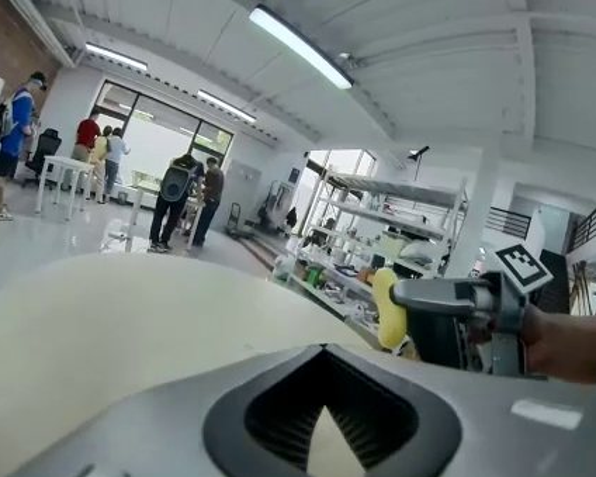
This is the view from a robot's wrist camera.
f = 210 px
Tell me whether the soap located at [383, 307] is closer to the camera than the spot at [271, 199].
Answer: Yep.
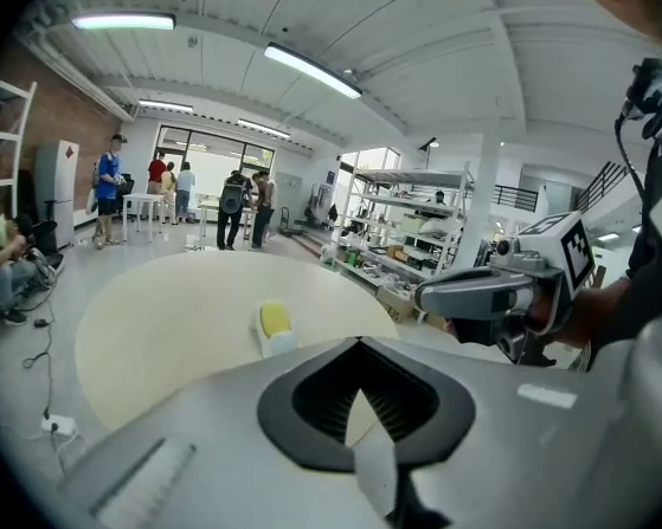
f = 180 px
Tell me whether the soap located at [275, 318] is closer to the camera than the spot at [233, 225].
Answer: Yep.
